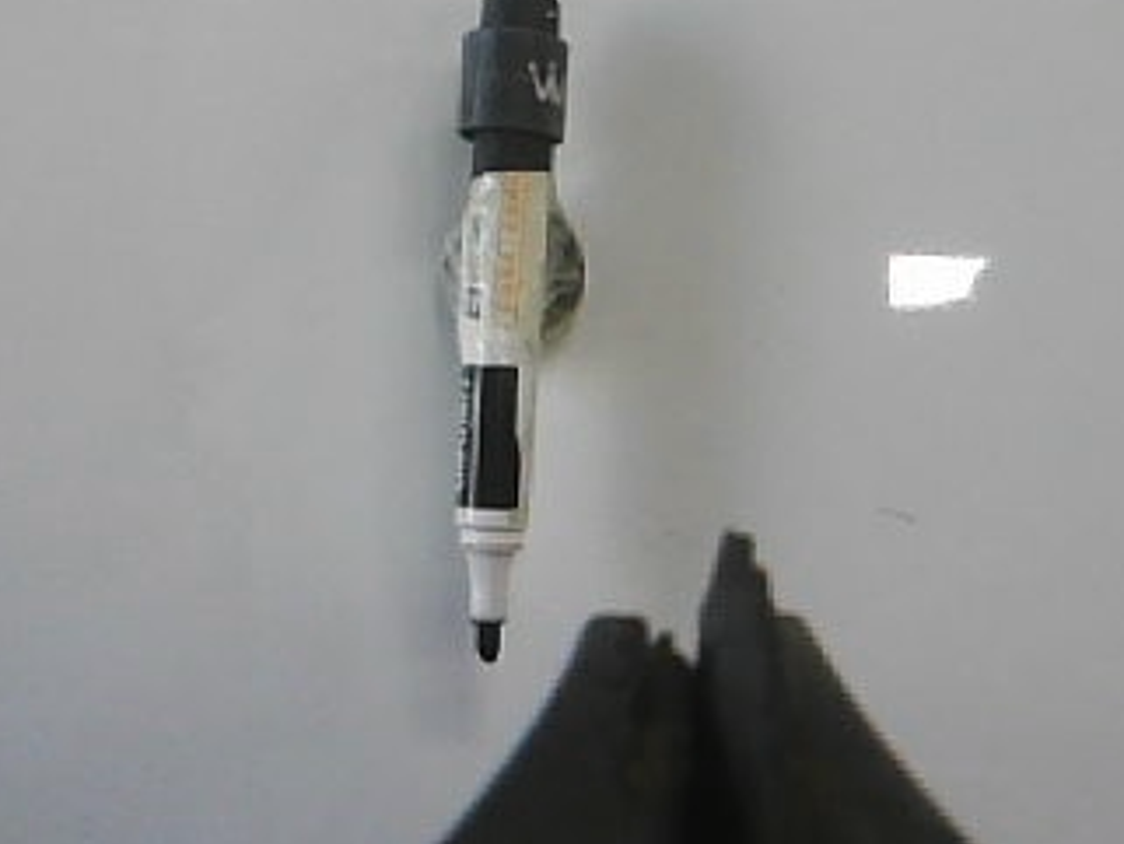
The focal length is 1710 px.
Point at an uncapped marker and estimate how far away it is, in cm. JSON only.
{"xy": [505, 302], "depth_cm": 33.9}
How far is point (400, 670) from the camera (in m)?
0.36
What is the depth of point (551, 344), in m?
0.36
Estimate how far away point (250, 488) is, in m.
0.37
